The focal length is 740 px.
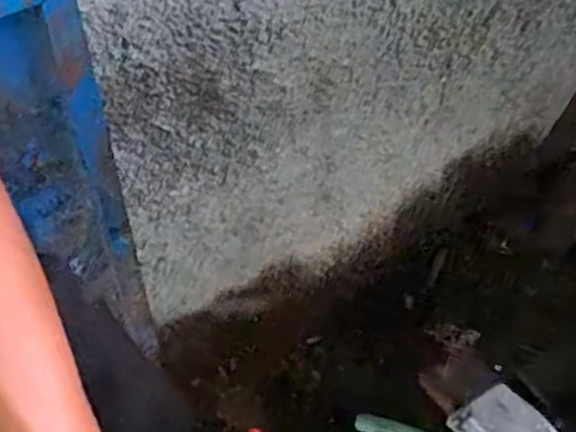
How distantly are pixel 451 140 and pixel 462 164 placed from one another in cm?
9.0

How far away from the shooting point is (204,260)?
1247mm

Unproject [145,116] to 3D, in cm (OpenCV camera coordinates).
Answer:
(-18.1, -12.7, 92.2)

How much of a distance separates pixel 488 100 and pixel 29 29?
0.910 meters

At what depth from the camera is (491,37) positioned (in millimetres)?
1223

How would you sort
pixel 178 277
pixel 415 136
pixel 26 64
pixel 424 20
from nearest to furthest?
pixel 26 64 < pixel 424 20 < pixel 178 277 < pixel 415 136

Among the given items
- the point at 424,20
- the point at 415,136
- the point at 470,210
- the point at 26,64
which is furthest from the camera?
the point at 470,210

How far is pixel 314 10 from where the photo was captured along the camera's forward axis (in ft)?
3.179

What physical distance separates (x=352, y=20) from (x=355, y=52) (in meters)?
0.060

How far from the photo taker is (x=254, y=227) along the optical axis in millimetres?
1282

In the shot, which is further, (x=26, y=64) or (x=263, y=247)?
(x=263, y=247)

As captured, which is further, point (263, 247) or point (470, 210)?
point (470, 210)

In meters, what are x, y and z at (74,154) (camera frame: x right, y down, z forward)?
(-0.253, -0.073, 0.849)

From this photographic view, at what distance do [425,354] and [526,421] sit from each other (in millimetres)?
663

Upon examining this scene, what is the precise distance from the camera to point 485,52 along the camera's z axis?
4.107 feet

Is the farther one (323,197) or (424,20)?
(323,197)

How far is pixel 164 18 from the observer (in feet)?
2.771

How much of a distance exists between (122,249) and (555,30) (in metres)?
0.833

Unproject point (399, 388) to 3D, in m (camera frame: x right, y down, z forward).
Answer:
(0.195, 0.307, 1.349)

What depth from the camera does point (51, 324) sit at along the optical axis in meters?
0.373

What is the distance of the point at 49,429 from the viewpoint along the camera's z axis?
1.176 ft

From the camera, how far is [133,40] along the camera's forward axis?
83.8cm

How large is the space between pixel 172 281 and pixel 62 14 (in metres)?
0.608
